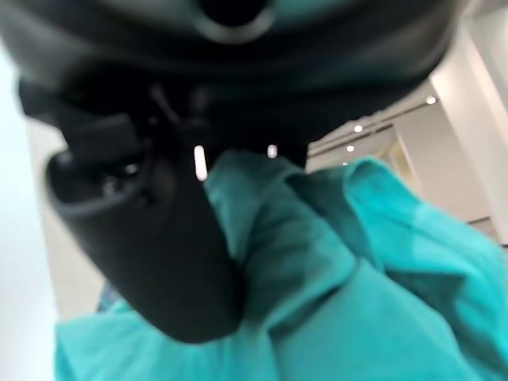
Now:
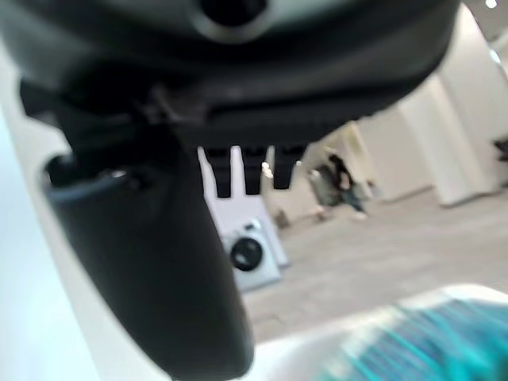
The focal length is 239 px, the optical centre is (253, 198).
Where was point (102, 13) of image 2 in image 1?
on the gripper
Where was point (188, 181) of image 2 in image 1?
on the gripper
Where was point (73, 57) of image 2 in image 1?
on the gripper
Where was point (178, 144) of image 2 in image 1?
on the gripper
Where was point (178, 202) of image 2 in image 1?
on the gripper
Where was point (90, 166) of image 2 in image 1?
on the gripper
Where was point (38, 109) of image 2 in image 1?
on the gripper
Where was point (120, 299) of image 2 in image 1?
on the gripper
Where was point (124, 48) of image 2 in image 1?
on the gripper
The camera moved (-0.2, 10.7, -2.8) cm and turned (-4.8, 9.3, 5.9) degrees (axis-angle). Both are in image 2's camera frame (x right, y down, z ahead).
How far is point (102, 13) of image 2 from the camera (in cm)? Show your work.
Same point in image 1: it moves with the camera, so can't triangulate
Depth ≈ 4.2 cm
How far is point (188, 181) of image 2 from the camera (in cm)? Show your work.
Same point in image 1: it moves with the camera, so can't triangulate
Depth ≈ 8.2 cm
